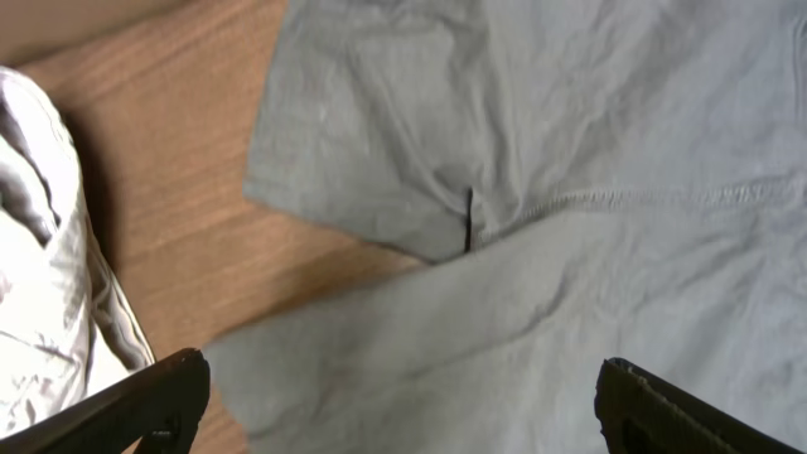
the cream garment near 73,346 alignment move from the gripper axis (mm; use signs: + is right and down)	-207, 106
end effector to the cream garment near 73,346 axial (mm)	124
